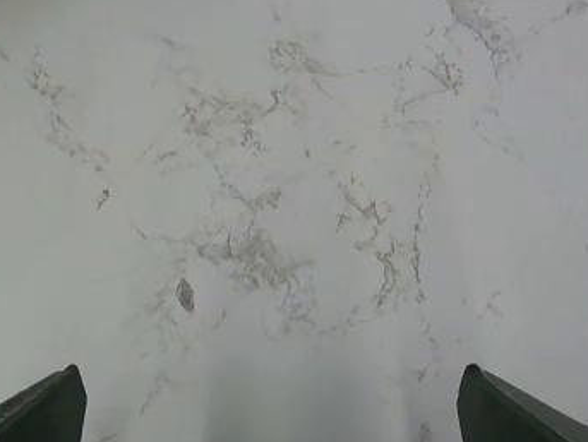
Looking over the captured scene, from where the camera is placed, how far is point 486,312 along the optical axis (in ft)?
0.732

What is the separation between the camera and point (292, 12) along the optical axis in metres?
0.314

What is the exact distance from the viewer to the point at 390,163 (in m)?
0.262

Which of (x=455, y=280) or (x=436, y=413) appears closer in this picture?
(x=436, y=413)

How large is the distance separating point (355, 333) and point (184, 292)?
60 mm

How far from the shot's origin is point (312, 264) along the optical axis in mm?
235

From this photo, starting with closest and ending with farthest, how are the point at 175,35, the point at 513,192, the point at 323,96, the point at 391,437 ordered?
the point at 391,437, the point at 513,192, the point at 323,96, the point at 175,35

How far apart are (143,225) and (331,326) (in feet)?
0.262

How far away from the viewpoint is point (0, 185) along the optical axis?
0.850ft

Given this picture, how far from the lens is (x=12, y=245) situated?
0.796ft

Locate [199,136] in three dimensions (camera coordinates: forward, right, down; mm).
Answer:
(272, -38, -33)

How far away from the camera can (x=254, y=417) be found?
20.3cm

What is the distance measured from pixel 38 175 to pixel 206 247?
0.076m

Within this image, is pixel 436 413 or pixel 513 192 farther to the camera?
pixel 513 192

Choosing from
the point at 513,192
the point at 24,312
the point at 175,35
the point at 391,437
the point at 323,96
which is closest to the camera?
the point at 391,437

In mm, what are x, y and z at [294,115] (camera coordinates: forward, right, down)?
(277, 0, -42)

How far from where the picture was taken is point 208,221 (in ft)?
0.811

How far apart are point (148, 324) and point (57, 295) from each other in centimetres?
3.5

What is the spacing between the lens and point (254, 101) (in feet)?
0.926

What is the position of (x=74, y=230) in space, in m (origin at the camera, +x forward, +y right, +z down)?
(0.246, -0.081, 0.004)

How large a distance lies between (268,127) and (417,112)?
60 millimetres

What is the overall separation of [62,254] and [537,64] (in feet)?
0.682

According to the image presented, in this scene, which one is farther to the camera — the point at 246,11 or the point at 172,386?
the point at 246,11
